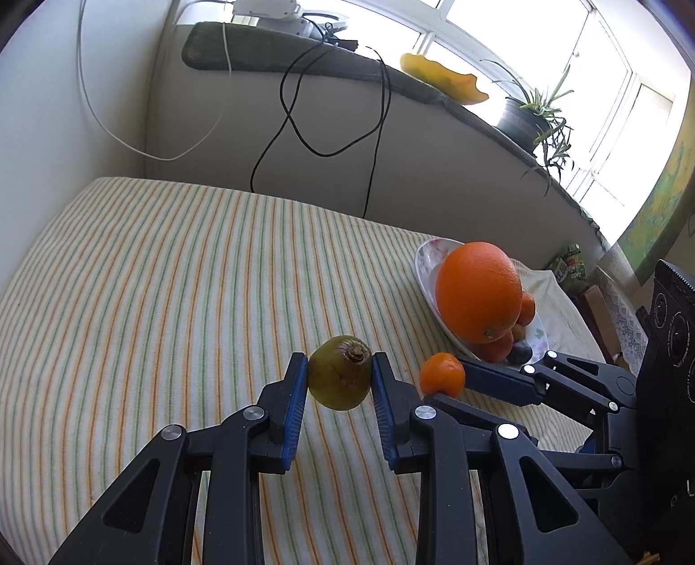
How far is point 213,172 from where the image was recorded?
404mm

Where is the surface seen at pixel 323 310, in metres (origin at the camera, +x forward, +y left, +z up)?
(0.200, 0.018, -0.020)

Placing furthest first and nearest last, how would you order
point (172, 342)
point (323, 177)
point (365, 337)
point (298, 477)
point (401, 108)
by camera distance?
1. point (323, 177)
2. point (401, 108)
3. point (365, 337)
4. point (172, 342)
5. point (298, 477)

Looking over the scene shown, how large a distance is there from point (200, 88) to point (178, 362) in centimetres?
39.9

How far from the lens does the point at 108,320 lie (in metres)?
0.123

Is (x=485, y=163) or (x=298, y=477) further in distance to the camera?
(x=485, y=163)

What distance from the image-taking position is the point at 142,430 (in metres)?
0.094

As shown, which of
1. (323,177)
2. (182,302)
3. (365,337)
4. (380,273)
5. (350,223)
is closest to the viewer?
(182,302)

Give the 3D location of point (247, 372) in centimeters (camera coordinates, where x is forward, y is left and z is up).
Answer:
(14.7, 5.8, -5.2)

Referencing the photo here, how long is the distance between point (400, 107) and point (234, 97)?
0.881 feet

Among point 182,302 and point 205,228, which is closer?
point 182,302

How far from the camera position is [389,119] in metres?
0.405

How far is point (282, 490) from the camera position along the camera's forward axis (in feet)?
0.343

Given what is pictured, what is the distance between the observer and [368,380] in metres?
0.115

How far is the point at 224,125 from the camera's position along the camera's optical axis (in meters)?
0.352

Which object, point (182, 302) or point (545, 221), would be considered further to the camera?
point (545, 221)

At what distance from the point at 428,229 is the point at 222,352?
550 millimetres

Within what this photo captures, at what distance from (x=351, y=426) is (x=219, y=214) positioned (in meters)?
0.208

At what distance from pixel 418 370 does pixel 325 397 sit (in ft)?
0.343

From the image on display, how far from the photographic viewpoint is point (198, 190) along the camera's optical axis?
0.242 meters

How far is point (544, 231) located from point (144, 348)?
0.933 meters

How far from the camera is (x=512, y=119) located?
499mm

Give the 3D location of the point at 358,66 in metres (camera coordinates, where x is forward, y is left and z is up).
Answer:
(0.328, -0.020, 0.333)
